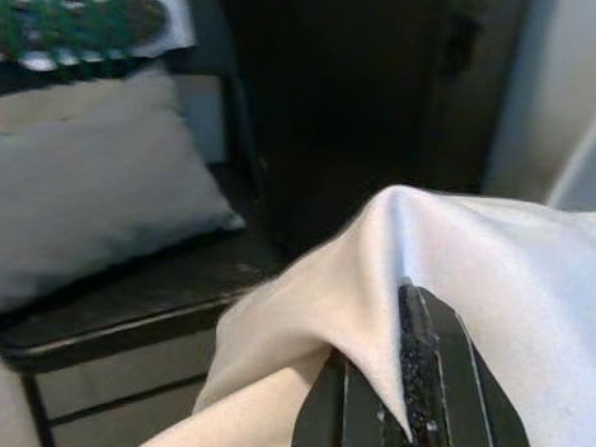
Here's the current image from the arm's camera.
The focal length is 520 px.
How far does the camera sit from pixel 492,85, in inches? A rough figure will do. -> 36
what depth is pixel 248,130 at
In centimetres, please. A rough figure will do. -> 91
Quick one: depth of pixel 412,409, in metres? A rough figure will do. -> 0.07
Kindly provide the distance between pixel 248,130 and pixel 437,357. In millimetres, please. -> 855
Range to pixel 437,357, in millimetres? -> 81
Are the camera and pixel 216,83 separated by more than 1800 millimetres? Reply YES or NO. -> NO.
